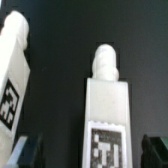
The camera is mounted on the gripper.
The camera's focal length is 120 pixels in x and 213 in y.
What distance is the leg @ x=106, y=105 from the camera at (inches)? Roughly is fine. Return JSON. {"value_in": 3}
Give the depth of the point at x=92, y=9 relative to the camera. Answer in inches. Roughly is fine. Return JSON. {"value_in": 6}
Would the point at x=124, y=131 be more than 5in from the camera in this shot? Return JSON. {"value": false}
